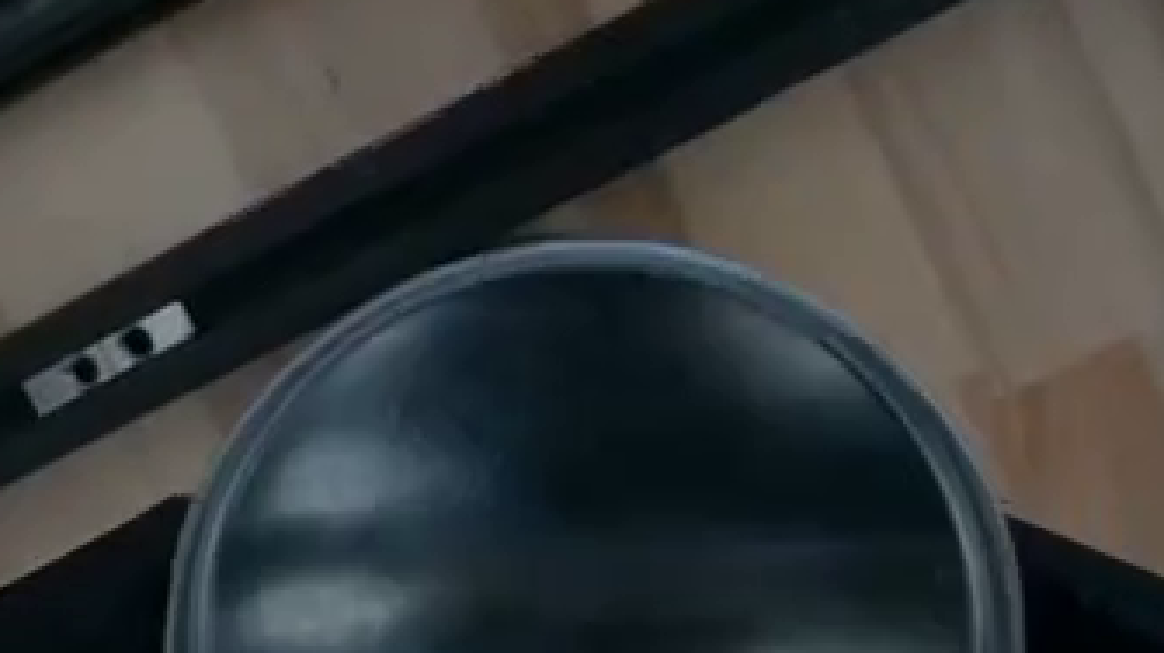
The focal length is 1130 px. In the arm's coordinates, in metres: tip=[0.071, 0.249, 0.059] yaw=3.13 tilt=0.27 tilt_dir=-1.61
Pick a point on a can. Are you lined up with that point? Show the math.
Can: pixel (585, 609)
Going straight down, the gripper lands at: (594, 557)
Gap right in the image ≈ -0.003 m
Gap up in the image ≈ 0.001 m
Image right, in the arm's axes = (cos(yaw), sin(yaw)) = (cos(3.13), sin(3.13)) = (-1.000, 0.012)
Image up, in the arm's axes = (-sin(yaw), cos(yaw)) = (-0.012, -1.000)
Move = gap right × image right + gap up × image up = -0.003 × (-1.000, 0.012) + 0.001 × (-0.012, -1.000) = (0.003, -0.001) m
New position = tip + move = (0.071, 0.249) + (0.003, -0.001) = (0.074, 0.248) m
Distance to move = √(0.003² + (-0.001)²) = 0.003 m
Lined up (within 0.02 m)? 0.003 < 0.02, so yes
